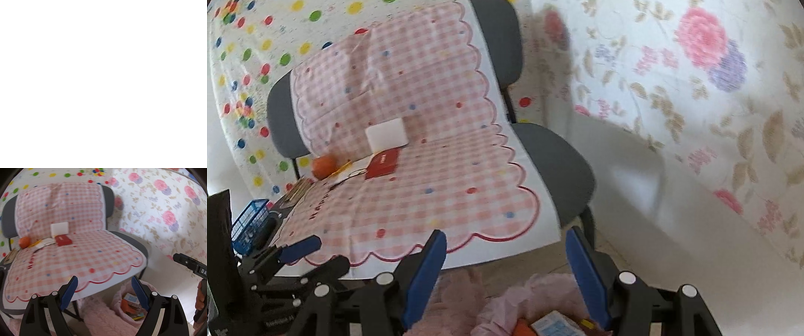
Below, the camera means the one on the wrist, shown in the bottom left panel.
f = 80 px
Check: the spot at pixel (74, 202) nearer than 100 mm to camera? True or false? false
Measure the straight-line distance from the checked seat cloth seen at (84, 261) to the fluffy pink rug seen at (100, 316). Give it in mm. 222 mm
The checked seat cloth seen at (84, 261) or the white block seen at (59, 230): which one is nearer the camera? the checked seat cloth
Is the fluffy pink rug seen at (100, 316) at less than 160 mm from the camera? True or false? false
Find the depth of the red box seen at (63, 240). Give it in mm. 324 mm
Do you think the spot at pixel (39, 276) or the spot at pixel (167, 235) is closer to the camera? the spot at pixel (39, 276)
